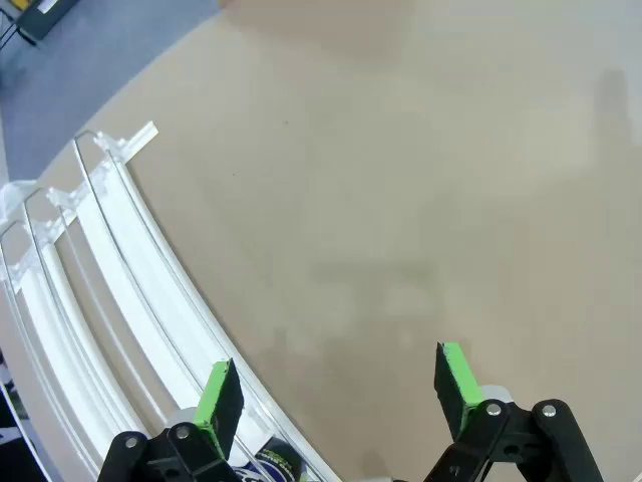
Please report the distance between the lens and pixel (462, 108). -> about 0.25 metres
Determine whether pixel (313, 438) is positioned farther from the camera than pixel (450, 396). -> yes
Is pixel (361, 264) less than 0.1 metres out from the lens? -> no
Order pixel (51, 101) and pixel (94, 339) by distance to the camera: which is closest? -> pixel (94, 339)
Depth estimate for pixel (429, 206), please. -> about 0.24 metres
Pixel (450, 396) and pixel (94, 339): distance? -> about 0.29 metres
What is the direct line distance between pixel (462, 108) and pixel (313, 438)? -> about 0.27 metres
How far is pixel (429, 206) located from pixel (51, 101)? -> about 1.57 metres
